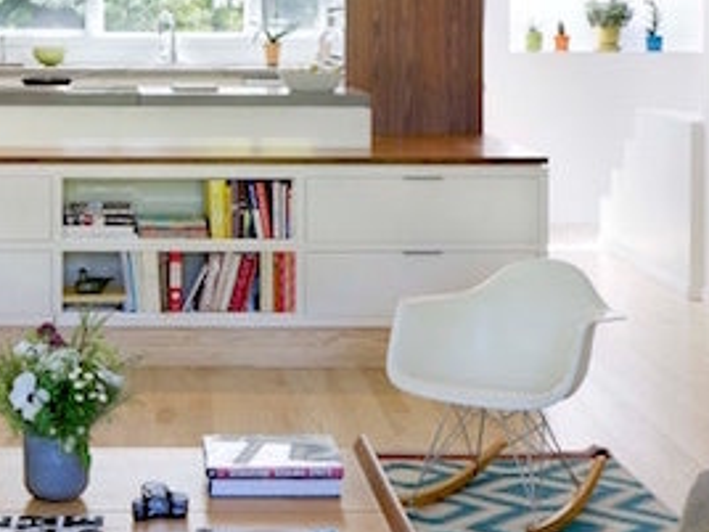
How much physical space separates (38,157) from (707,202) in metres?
3.86

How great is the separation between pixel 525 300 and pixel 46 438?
193cm

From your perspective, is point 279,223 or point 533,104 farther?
point 533,104

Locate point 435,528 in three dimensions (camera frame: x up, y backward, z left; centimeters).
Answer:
(-68, -499, -21)

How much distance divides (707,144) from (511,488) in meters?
4.44

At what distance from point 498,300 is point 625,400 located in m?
1.63

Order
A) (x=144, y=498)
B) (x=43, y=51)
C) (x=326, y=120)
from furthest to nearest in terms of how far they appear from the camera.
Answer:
(x=43, y=51) → (x=326, y=120) → (x=144, y=498)

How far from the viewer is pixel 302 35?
12216 mm

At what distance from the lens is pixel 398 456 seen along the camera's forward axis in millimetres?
5886

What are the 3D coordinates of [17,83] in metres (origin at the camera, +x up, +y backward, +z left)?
(1.08, -10.98, 1.98)

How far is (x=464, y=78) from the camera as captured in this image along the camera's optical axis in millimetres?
8982

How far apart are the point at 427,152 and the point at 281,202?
638mm

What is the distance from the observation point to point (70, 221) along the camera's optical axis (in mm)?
7183

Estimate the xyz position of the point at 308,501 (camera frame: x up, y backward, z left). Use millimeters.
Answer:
(-487, -3923, 97)

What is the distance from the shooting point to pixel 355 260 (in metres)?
7.30

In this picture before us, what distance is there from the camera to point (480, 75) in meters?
8.93

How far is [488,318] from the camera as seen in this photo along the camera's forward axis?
5.40 meters

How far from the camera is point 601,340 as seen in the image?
822cm

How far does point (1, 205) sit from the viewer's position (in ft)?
23.3

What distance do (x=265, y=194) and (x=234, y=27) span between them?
5.14 metres

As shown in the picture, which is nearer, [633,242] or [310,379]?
[310,379]

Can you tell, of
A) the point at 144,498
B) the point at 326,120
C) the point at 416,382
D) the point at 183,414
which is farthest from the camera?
the point at 326,120

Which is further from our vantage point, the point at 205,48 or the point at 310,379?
the point at 205,48
